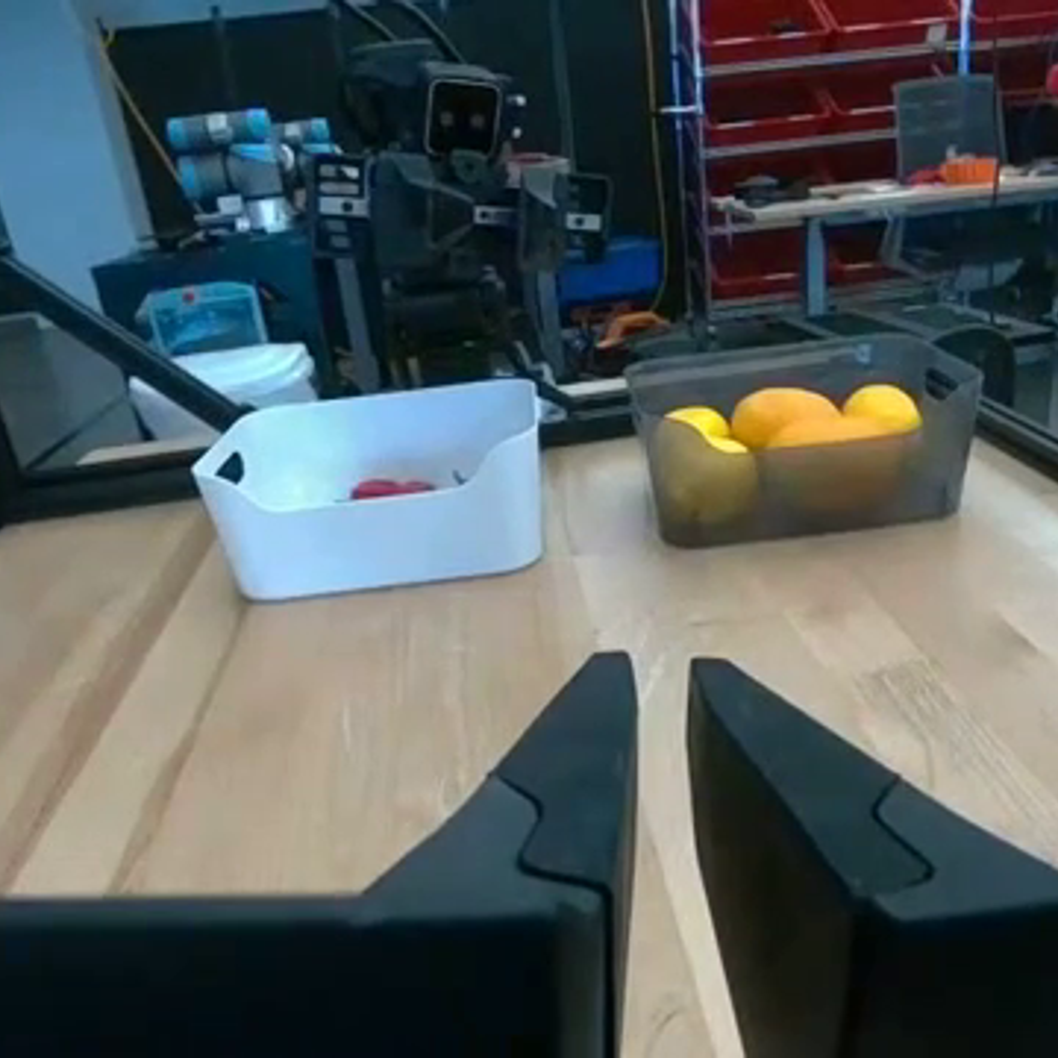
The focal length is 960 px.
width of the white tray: 184 millimeters
